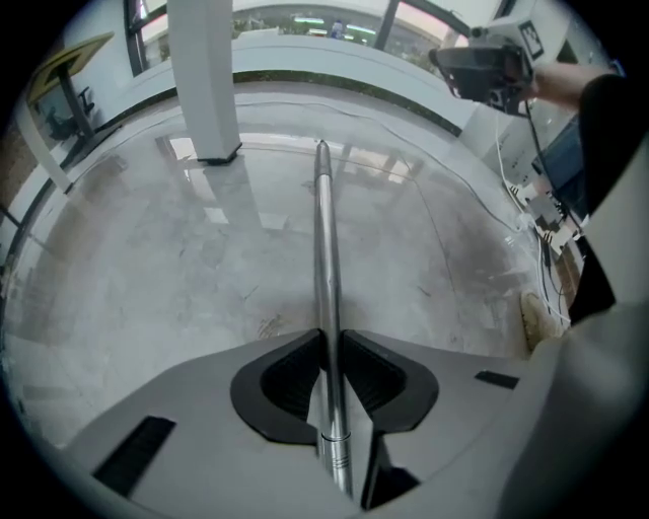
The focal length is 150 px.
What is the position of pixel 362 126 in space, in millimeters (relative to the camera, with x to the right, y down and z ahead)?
(98, -349, 319)

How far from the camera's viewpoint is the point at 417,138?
1.236 ft

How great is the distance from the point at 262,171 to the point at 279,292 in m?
0.158

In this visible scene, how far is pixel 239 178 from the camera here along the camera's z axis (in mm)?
162

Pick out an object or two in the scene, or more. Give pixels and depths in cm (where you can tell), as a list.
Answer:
- broom (322, 243): 13.9 cm
- floor (151, 274)
- white bench leg (203, 82)

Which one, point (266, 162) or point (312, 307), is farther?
point (266, 162)

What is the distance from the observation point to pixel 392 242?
159 mm

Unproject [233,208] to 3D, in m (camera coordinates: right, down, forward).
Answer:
(-0.095, -0.054, 0.142)

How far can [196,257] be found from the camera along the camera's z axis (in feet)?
0.367

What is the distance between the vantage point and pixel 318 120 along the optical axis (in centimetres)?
29.3

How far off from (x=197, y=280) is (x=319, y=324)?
10.9cm

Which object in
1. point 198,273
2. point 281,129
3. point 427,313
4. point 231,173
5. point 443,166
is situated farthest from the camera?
point 443,166

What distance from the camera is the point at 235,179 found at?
0.160 metres

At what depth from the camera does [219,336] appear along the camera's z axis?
92 mm

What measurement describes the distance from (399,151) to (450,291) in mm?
310

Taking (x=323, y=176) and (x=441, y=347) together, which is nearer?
(x=441, y=347)

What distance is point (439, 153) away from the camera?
1.186ft

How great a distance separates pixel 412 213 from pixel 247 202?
8.11 inches
